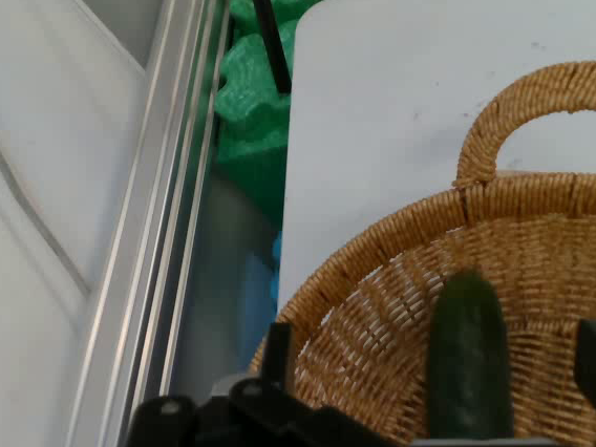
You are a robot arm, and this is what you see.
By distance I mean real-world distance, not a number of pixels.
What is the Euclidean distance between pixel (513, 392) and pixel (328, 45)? roughly 34.1 centimetres
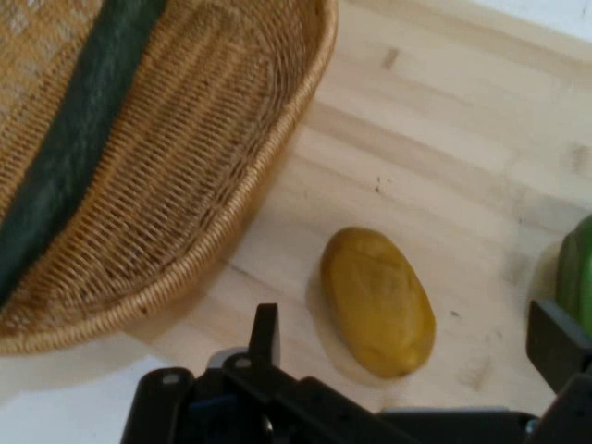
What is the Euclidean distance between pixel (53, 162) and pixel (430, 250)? roughly 23.7 centimetres
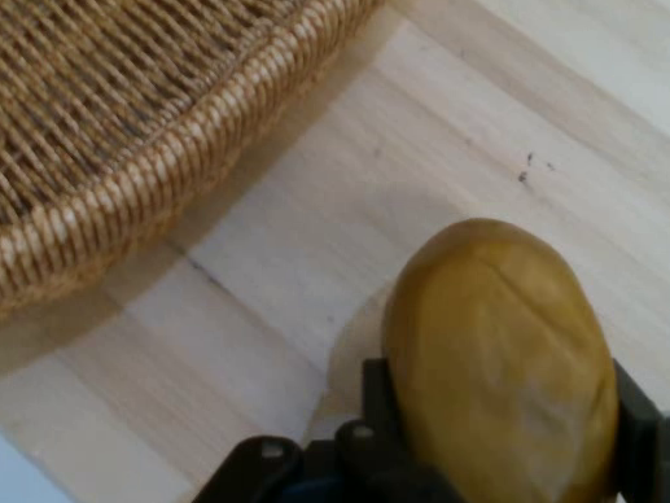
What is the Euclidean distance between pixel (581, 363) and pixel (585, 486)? roughly 2.3 centimetres
